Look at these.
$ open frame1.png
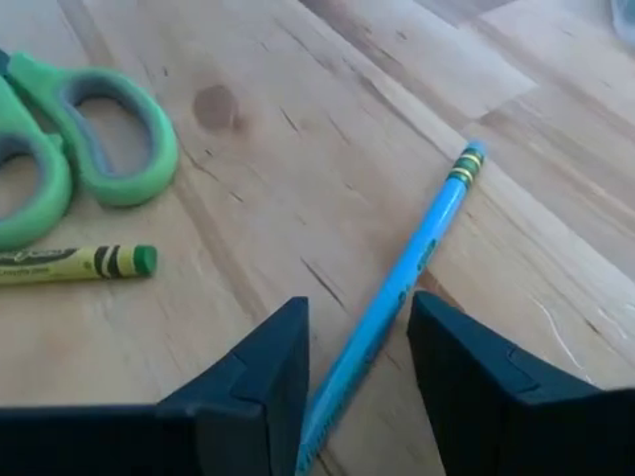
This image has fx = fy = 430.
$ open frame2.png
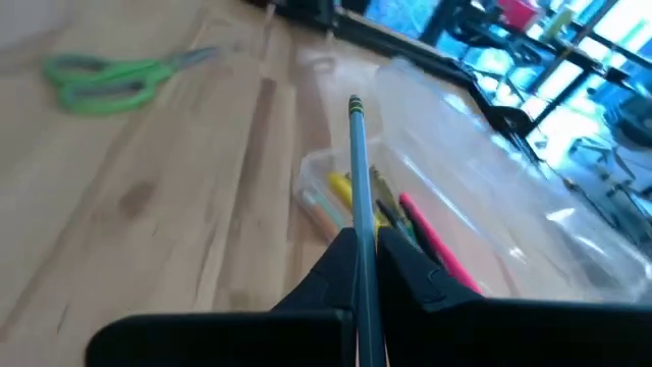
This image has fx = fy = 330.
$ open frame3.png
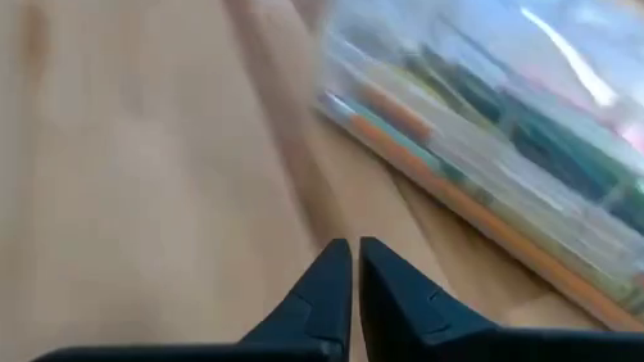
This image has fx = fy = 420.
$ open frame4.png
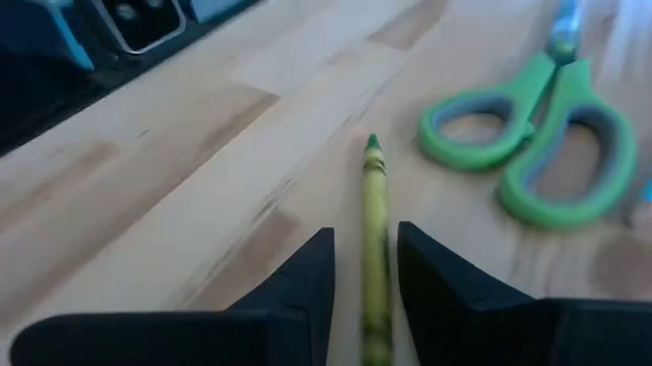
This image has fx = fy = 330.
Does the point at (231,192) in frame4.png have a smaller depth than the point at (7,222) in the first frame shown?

no

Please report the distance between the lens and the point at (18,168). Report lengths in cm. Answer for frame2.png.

21.0

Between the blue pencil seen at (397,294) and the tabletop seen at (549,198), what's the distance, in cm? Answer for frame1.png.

4.8

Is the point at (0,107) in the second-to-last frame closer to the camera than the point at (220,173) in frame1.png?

no

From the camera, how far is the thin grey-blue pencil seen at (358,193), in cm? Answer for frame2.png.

11.6

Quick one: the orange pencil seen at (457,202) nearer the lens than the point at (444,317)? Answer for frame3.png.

no

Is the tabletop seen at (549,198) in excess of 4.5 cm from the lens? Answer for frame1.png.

yes

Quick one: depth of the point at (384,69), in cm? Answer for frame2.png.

57.6

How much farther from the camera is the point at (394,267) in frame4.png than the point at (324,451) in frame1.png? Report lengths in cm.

2.6

